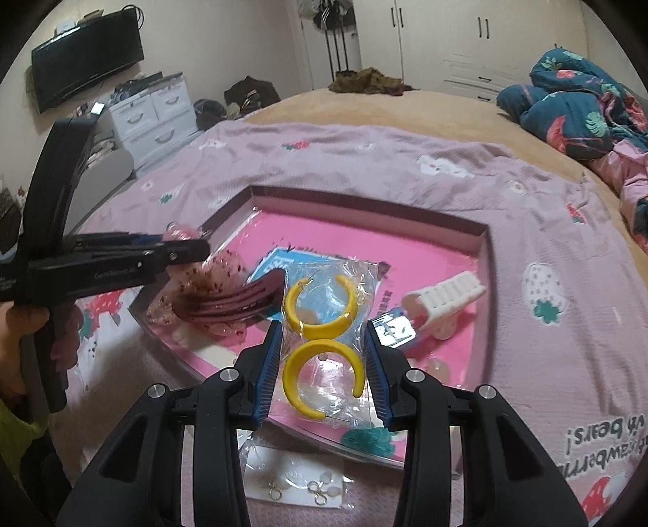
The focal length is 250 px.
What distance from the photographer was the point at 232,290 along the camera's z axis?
218 mm

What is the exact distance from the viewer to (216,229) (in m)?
0.287

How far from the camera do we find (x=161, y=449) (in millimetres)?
42

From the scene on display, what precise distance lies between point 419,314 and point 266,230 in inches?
8.41

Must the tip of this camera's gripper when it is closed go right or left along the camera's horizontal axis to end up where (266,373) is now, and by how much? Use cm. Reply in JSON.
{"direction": "left", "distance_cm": 2.1}

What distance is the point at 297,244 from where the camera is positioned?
0.277 m

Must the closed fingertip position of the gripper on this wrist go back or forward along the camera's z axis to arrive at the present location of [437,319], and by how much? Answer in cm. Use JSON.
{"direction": "forward", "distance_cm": 2.5}

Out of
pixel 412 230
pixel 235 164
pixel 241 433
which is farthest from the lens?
pixel 235 164

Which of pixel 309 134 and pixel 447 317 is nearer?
pixel 447 317

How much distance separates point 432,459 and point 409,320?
132 mm

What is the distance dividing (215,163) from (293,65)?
302.3cm

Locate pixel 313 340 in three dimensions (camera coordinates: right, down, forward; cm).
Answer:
(-0.4, 3.3, 10.6)

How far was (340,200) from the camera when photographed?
0.279 metres

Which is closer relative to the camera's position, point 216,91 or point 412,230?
point 412,230

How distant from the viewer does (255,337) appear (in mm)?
204

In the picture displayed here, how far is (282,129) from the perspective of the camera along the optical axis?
1.845ft

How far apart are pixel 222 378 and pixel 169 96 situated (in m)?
1.670

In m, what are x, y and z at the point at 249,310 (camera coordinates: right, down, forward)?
(-0.063, 0.038, 0.207)

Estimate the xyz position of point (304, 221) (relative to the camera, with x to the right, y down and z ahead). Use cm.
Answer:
(-2.2, -5.5, 30.5)

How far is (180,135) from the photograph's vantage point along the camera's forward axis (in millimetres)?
1199

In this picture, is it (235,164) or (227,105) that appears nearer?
(235,164)

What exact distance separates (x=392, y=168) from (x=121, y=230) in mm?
501

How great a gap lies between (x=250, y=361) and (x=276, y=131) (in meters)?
0.612

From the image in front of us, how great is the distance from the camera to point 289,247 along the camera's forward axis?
0.275 meters

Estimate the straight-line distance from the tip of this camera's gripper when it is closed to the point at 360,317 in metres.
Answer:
0.023

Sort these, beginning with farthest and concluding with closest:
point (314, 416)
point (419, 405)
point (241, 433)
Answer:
point (241, 433) > point (314, 416) > point (419, 405)

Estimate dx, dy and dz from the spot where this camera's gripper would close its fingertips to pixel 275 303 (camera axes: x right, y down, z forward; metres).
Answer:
(-0.042, -0.003, 0.086)
